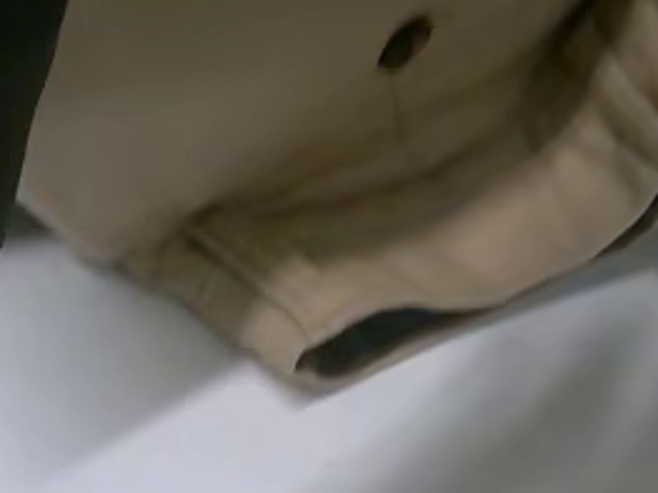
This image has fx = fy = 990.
Q: Tell me how far into the scene the spot at (x=364, y=331) sits, measured from the camera.
1: 21.3 inches 2: 10.0 inches
A: 2: 10.0 inches
Q: please estimate depth for the spot at (x=198, y=411)
1: 31.5 inches 2: 17.1 inches 3: 5.0 inches 4: 9.3 inches
A: 4: 9.3 inches
Q: How far into the scene is the spot at (x=441, y=181), counting from the camera?
1: 22.4 inches 2: 45.1 inches 3: 5.6 inches 4: 11.2 inches
A: 4: 11.2 inches
Q: depth from camera for the spot at (x=436, y=366)
1: 9.7 inches 2: 6.9 inches
A: 1: 9.7 inches
Q: Camera-to-spot at (x=13, y=289) range?
1: 18.3 inches 2: 5.8 inches 3: 10.3 inches
A: 3: 10.3 inches
Q: which is nearer, the spot at (x=551, y=181) or the spot at (x=501, y=474)
1: the spot at (x=551, y=181) 2: the spot at (x=501, y=474)
A: 2: the spot at (x=501, y=474)
